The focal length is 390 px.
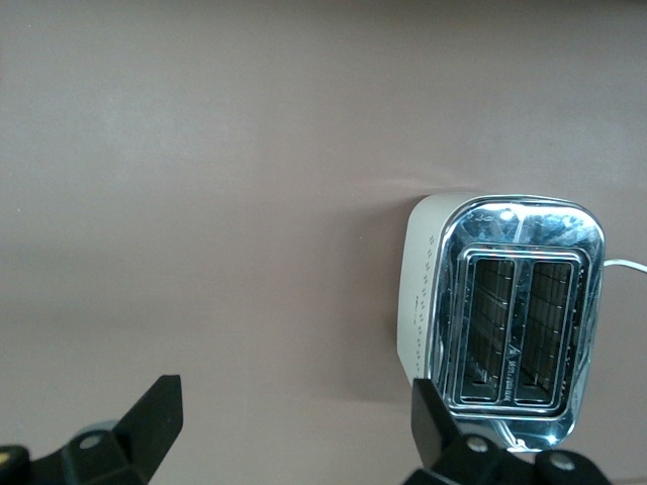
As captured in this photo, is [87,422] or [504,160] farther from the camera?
[87,422]

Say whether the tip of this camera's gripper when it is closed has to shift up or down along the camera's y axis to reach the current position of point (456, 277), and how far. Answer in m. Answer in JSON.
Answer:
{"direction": "up", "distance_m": 0.030}

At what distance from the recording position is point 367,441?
0.57m

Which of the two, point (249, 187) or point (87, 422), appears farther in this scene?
point (87, 422)

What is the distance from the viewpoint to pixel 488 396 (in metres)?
0.37

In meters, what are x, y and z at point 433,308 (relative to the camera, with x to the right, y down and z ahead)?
(0.099, 0.060, 0.361)

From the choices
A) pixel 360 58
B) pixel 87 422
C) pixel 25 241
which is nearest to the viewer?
pixel 360 58

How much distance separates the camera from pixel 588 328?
0.36 metres

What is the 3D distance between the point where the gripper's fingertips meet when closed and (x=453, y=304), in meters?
0.23

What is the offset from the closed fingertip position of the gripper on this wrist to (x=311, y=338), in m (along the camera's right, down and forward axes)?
(-0.009, 0.074, 0.386)

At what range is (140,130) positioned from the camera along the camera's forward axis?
509mm

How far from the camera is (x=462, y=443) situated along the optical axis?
106 millimetres

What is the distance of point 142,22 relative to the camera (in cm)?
49.1

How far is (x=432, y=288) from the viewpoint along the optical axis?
36.1 cm

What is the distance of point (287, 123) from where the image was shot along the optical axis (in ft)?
1.67

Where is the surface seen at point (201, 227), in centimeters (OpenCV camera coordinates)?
(-16.8, -2.2, 52.8)

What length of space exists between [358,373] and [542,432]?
0.809 ft

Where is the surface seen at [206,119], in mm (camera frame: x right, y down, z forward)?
(-155, -162, 507)

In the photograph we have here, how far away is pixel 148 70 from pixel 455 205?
1.375ft

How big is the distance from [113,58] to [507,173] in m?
0.53

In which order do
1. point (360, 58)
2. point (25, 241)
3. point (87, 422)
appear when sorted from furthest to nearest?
1. point (87, 422)
2. point (25, 241)
3. point (360, 58)

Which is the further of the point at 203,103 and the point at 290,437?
the point at 290,437

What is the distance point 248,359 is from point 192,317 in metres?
0.10

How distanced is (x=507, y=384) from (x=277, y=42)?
0.47m

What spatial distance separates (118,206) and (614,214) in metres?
0.67

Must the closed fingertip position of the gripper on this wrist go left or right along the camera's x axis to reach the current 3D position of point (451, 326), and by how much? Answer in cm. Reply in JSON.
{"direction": "right", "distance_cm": 12.5}

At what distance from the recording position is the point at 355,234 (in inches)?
20.80
